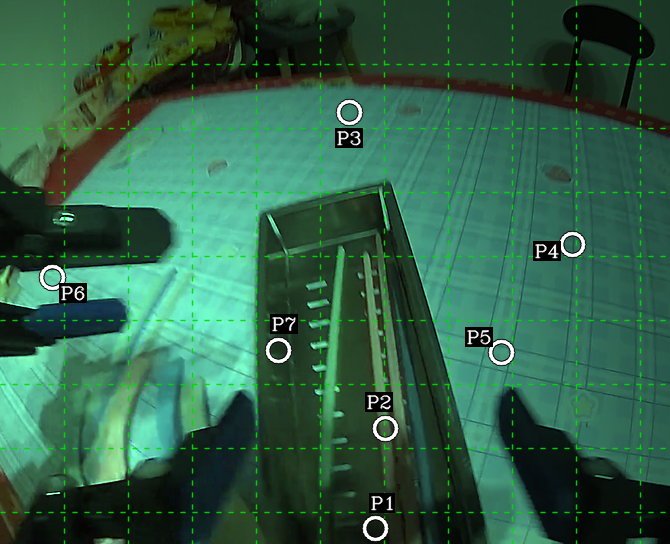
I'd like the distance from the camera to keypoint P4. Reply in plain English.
Depth: 24cm.
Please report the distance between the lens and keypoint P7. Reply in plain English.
It's about 22cm away.
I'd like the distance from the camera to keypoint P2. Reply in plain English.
I'd estimate 19cm.
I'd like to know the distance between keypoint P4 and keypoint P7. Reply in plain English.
I get 22cm.
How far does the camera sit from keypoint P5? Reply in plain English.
I'd say 21cm.
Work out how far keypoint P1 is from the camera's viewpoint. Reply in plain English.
16cm from the camera.
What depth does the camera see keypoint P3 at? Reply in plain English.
That's 41cm.
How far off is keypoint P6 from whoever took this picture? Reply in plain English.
Maybe 38cm.
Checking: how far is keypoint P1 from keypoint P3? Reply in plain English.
Looks like 41cm.
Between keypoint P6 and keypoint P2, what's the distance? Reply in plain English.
~43cm
